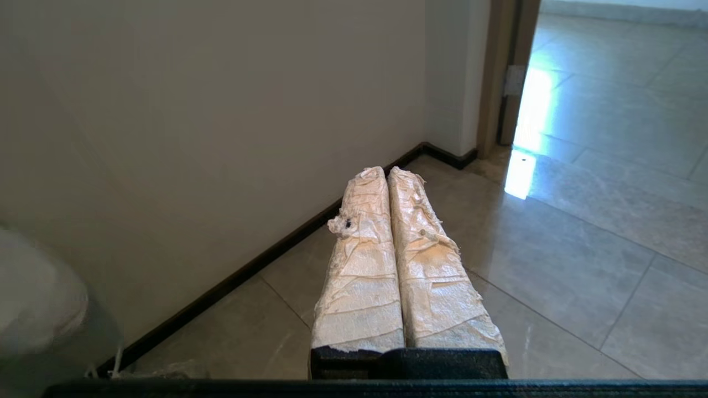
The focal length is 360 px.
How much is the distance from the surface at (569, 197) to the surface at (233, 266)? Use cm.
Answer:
About 103.2cm, straight-line.
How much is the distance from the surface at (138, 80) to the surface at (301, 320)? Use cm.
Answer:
About 63.7cm, straight-line.
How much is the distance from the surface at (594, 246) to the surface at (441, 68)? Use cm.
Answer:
About 68.6cm, straight-line.
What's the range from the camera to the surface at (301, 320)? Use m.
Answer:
It's about 0.906m away.
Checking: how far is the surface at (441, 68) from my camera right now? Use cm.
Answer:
It's roughly 113.9cm from the lens.
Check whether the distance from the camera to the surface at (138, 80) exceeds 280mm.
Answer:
yep
